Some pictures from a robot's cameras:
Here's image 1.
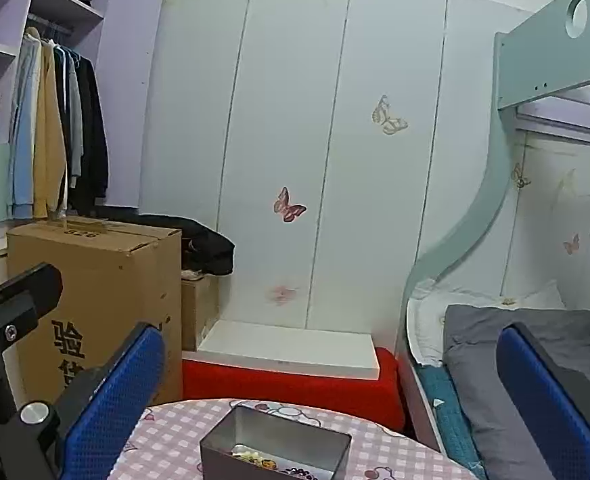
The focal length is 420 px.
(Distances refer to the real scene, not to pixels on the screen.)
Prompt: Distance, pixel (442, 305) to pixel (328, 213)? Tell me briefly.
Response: About 0.56 m, straight-line.

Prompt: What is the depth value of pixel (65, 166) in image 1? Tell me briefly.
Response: Roughly 1.23 m.

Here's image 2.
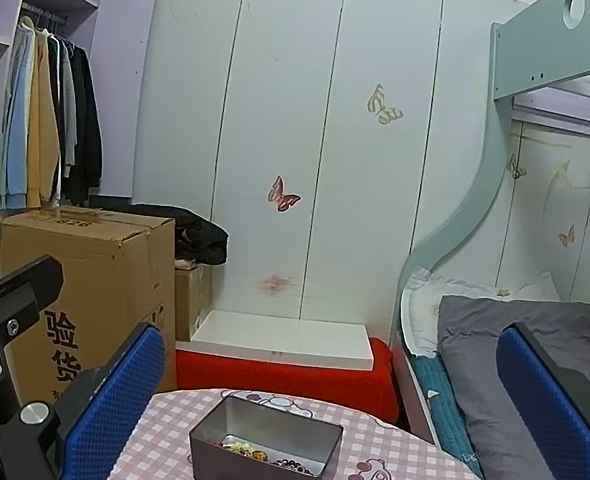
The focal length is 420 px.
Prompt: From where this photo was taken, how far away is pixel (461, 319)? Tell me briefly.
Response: 1.30 m or so.

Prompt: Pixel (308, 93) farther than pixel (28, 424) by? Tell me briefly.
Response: Around 1.43 m, I think.

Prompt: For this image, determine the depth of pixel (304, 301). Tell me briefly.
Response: Roughly 1.67 m.

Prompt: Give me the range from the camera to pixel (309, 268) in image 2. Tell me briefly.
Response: Roughly 1.64 m from the viewpoint.

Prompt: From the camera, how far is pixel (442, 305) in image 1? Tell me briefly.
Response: Roughly 1.51 m.

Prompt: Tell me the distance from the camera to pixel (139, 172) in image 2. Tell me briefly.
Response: That's 1.60 m.

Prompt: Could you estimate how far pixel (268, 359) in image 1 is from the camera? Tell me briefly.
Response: It's about 1.40 m away.

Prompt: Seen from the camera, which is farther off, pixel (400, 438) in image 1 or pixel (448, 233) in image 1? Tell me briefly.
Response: Looks like pixel (448, 233) in image 1.

